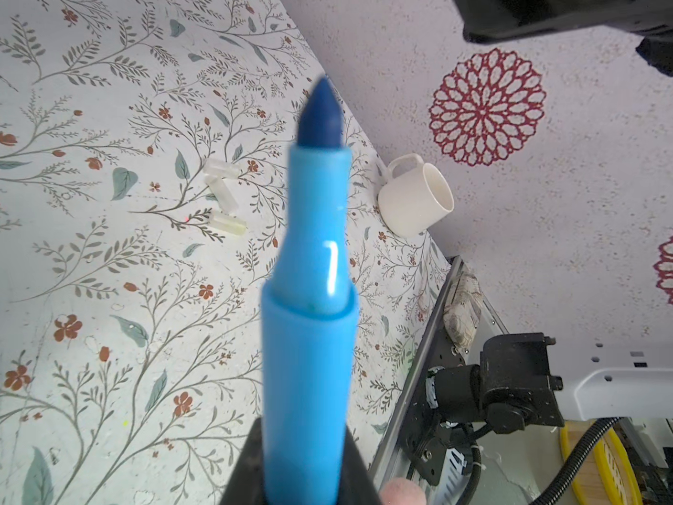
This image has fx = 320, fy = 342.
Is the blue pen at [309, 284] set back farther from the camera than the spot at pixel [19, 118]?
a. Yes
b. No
b. No
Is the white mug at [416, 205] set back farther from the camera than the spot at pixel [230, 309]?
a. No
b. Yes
b. Yes
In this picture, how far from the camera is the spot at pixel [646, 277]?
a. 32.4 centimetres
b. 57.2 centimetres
b. 57.2 centimetres
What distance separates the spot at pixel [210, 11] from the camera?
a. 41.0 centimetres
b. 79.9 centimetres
a. 41.0 centimetres
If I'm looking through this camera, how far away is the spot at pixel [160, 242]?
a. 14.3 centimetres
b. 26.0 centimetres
b. 26.0 centimetres
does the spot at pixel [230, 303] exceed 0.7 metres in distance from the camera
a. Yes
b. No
b. No
